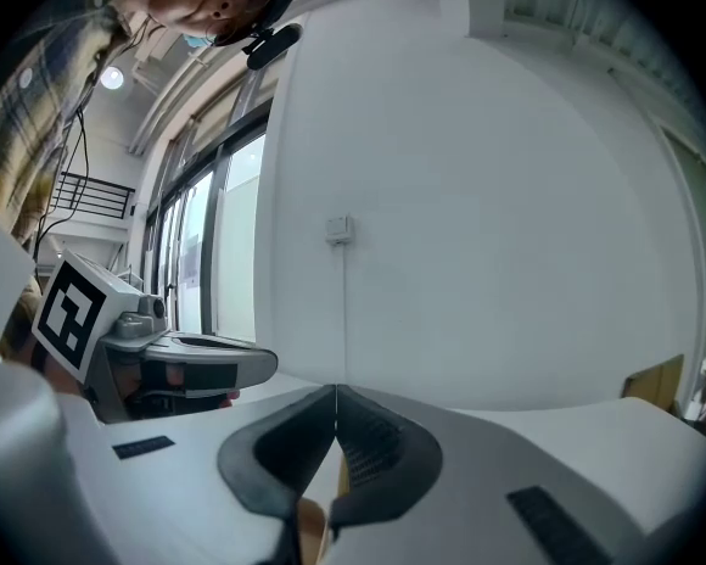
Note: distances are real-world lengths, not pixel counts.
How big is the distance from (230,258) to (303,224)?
97.4 centimetres

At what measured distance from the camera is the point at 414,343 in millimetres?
491

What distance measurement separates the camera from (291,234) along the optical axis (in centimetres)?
66.1

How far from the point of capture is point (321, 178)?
637 mm

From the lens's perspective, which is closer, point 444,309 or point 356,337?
point 444,309

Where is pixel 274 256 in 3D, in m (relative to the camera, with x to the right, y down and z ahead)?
(-0.306, -0.105, 0.678)

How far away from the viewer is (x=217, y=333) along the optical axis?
4.145 ft

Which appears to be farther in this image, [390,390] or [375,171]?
[375,171]

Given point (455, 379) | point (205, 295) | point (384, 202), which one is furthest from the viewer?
point (205, 295)

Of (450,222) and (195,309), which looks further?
(195,309)

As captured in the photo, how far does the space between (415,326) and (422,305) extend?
0.065 m

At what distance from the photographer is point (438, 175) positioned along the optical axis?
1.657 feet

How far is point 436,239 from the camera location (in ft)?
1.632

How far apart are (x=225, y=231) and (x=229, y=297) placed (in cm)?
55.8

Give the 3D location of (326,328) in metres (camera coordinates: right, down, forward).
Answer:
(-0.086, 0.150, 0.585)

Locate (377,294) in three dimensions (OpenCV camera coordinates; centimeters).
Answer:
(7.4, 3.4, 54.1)

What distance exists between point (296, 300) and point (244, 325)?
2.640ft

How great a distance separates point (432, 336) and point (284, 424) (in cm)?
49.1

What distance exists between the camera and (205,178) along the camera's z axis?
1497mm

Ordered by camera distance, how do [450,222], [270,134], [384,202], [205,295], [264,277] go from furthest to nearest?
[205,295], [270,134], [264,277], [384,202], [450,222]

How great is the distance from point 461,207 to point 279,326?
0.730 m

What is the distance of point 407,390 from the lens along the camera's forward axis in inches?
18.91

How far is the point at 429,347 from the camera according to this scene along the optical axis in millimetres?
476
